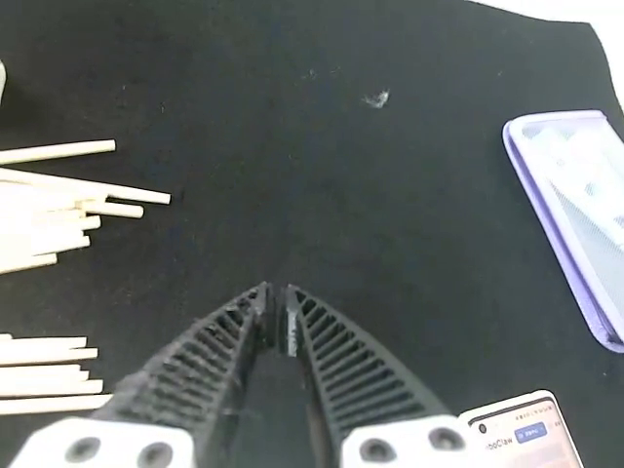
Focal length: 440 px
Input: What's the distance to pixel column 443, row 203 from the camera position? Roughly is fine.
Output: 316 millimetres
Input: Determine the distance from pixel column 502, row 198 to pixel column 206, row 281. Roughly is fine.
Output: 226 millimetres
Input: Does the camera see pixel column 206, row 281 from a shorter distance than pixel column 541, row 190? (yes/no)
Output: yes
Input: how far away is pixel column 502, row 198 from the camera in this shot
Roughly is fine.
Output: 333 millimetres
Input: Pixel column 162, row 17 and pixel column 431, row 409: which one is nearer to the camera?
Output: pixel column 431, row 409
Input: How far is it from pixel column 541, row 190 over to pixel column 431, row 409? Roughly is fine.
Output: 310 millimetres
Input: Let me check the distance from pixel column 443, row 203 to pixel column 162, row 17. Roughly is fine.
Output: 238 millimetres
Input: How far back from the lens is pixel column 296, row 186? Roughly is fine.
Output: 289 millimetres
